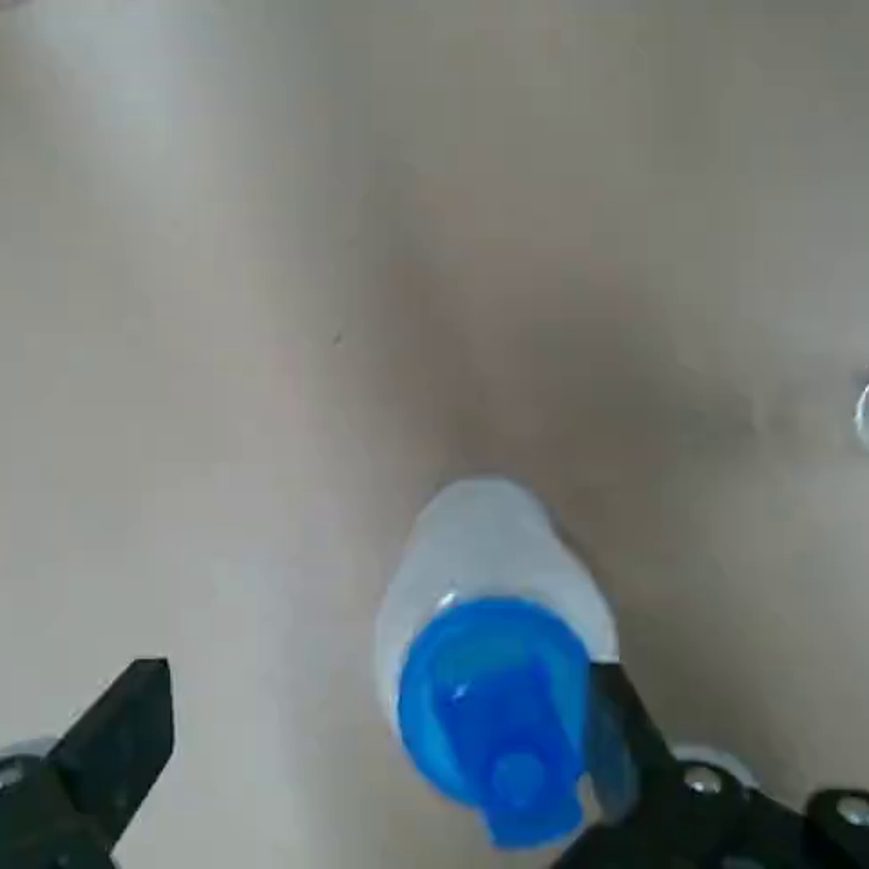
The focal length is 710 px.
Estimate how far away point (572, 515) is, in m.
0.444
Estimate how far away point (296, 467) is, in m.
0.454
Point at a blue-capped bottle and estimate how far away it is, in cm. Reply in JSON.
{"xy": [495, 620], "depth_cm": 19.7}
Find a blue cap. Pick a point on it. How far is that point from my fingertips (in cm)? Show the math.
Where the fingertips would meet: at (382, 672), depth ≈ 15.6 cm
Blue cap: at (495, 678), depth ≈ 18.7 cm
Forward = object depth - fingertip depth = 18.7 - 15.6 = 3.1 cm
Right of the fingertips ≈ 2.8 cm
Down from the fingertips ≈ 1.2 cm
Total distance = √(forward² + right² + down²) = √(3.1² + 2.8² + 1.2²) = 4.3 cm
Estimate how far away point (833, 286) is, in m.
0.426
